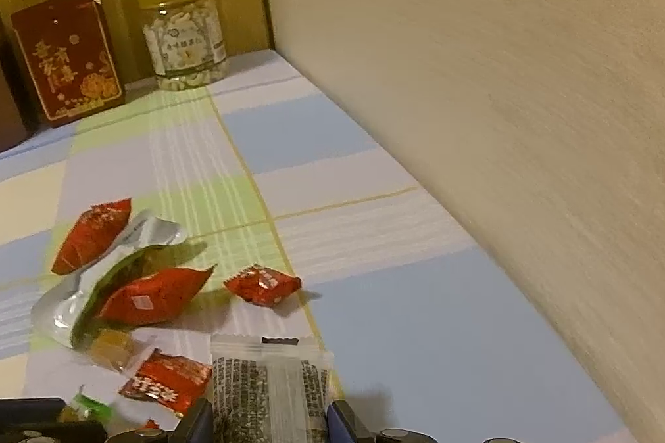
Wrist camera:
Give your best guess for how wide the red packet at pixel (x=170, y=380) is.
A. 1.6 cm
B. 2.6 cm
B. 2.6 cm
